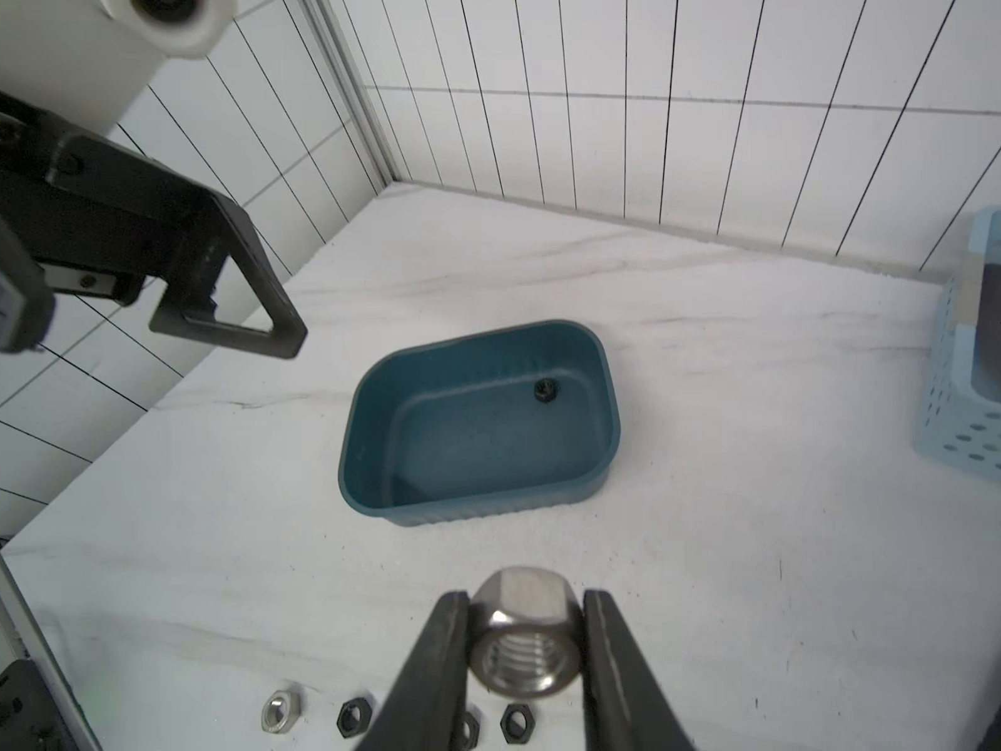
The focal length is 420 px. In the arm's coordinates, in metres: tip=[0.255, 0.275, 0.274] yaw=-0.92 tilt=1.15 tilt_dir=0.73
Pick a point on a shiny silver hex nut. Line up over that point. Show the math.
Shiny silver hex nut: at (521, 649)
Where the gripper would land: (528, 615)
Gap right in the picture ≈ -0.002 m
Gap up in the picture ≈ -0.006 m
Picture right, in the arm's axes = (cos(yaw), sin(yaw)) = (cos(-0.92), sin(-0.92)) = (0.606, -0.796)
Picture up, in the arm's axes = (-sin(yaw), cos(yaw)) = (0.796, 0.606)
Move = gap right × picture right + gap up × picture up = -0.002 × (0.606, -0.796) + (-0.006) × (0.796, 0.606) = (-0.006, -0.002) m
New position = tip + move = (0.255, 0.275) + (-0.006, -0.002) = (0.249, 0.273) m
Distance to move = √((-0.006)² + (-0.002)²) = 0.006 m
Lined up already (within 0.02 m)? 0.006 < 0.02, so yes
